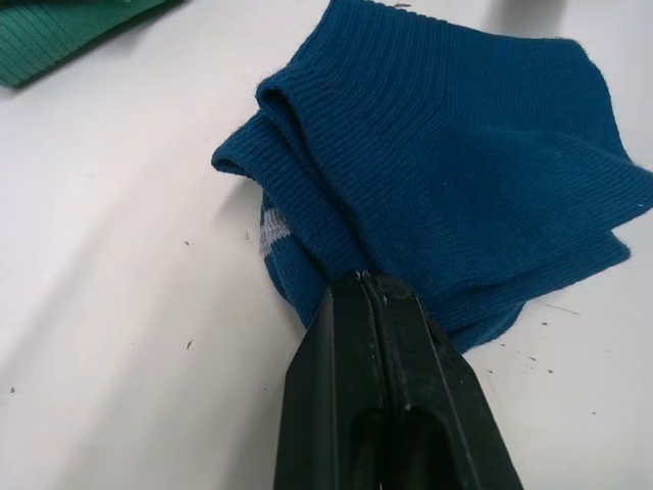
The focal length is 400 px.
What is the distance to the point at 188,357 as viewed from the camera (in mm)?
101

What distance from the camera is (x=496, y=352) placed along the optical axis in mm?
100

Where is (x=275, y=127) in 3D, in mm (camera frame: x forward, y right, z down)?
(90, -11, -26)

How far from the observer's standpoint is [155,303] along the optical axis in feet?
0.351

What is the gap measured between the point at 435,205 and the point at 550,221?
0.026 m

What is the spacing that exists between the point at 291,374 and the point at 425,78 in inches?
3.39

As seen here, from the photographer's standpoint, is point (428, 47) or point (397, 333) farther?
point (428, 47)

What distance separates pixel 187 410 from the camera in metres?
0.096

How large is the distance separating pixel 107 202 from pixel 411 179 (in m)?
0.090

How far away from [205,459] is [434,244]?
7.2 centimetres

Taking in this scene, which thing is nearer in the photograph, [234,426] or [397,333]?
[397,333]

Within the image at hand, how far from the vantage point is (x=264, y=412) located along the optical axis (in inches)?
3.74

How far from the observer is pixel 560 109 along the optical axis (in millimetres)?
116

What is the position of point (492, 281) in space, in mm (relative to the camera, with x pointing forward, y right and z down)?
(87, 36, 8)

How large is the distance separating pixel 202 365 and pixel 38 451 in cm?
4.1

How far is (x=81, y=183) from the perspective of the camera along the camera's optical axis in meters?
0.125

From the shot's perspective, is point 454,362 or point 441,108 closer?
point 454,362

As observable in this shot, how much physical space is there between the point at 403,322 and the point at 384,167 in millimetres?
41

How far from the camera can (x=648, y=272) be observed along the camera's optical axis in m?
0.107

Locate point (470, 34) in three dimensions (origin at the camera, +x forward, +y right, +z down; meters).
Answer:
(0.124, 0.045, -0.065)

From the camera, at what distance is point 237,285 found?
0.108 m
